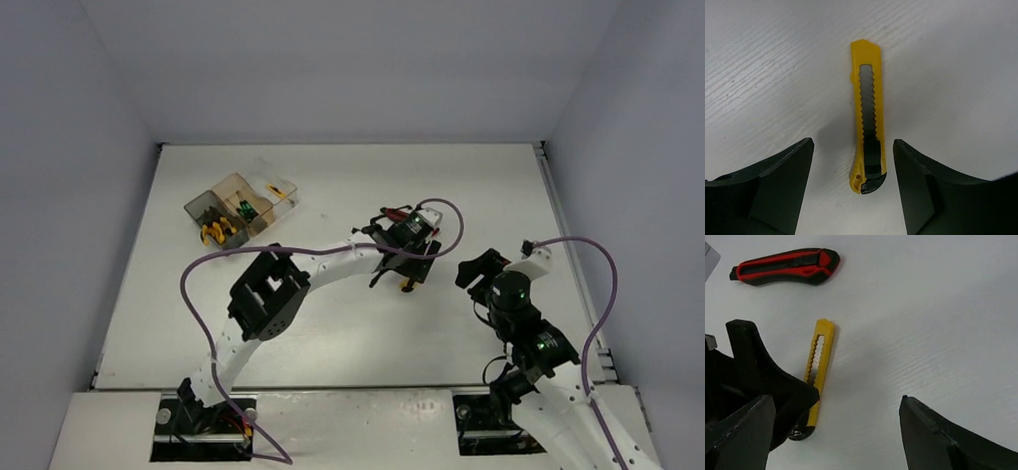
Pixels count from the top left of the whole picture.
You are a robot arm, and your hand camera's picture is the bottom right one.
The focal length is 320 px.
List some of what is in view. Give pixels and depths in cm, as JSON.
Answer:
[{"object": "red-black utility knife", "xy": [786, 266], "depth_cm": 36.2}, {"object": "yellow knife", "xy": [816, 368], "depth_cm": 32.5}]

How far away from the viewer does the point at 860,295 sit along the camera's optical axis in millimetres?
327

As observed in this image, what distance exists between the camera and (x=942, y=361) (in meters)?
0.28

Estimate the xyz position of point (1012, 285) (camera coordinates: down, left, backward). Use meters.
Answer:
(-0.054, -0.121, -0.267)

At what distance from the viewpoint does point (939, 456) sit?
92mm

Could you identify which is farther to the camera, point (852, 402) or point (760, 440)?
point (852, 402)

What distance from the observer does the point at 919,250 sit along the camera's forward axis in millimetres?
311

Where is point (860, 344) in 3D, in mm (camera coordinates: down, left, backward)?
(-7, 2, -314)

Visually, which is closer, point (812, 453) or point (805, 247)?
point (812, 453)

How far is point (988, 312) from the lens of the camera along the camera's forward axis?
0.27 m

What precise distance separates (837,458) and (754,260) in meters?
0.25

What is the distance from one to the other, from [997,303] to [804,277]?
0.634 feet

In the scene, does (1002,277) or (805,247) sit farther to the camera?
(805,247)

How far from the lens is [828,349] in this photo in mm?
322

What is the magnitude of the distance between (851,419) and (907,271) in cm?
14.9

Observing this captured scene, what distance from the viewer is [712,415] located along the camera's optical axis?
0.22m

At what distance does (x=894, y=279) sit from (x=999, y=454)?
253 millimetres

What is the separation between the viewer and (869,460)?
0.928 ft
